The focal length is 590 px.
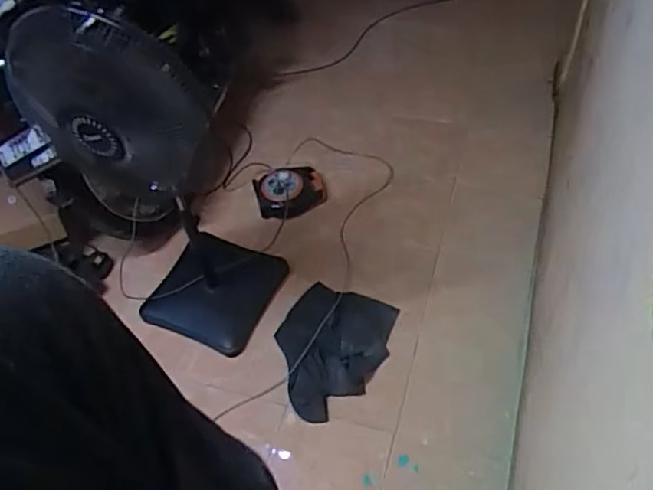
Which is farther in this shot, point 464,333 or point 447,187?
point 447,187

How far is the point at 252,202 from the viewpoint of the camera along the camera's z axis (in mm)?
1986

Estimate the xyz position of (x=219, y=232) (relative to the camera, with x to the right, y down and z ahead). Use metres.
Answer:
(-0.355, -0.042, 1.971)

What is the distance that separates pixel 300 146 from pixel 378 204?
352 millimetres

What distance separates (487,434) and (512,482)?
131 millimetres

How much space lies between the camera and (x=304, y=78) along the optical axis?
232.4 cm

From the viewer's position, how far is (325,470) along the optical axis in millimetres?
1495

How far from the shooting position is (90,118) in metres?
1.047

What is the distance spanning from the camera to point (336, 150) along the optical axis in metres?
2.138

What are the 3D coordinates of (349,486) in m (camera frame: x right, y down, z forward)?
(0.056, 0.604, 1.480)

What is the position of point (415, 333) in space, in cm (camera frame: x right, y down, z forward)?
(25.6, 25.6, 171.3)

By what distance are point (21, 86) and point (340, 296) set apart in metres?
1.025

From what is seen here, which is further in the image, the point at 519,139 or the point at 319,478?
the point at 519,139

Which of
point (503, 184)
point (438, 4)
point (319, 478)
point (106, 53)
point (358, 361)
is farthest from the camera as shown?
point (438, 4)

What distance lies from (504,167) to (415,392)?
37.89 inches

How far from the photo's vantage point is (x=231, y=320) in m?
1.771

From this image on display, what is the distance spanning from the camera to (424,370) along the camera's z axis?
1.645 meters

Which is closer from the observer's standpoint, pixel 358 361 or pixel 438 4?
pixel 358 361

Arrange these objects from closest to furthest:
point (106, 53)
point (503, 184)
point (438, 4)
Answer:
point (106, 53) < point (503, 184) < point (438, 4)

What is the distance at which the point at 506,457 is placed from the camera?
4.843 ft

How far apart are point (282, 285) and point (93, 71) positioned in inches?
37.68

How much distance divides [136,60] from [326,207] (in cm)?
105.2

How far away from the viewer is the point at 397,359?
5.469ft
